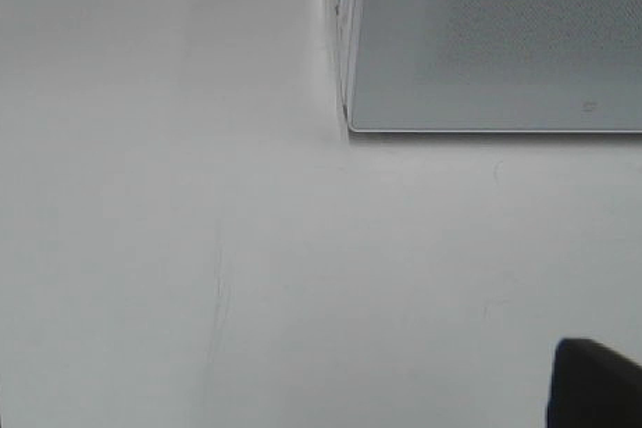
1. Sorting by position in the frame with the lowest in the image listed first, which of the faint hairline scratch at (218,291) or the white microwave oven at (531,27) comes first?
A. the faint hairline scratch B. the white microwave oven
A.
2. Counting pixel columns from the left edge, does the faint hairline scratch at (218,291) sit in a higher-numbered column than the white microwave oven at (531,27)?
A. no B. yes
A.
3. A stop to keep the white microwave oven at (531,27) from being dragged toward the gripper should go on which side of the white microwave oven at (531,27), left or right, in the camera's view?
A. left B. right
A.
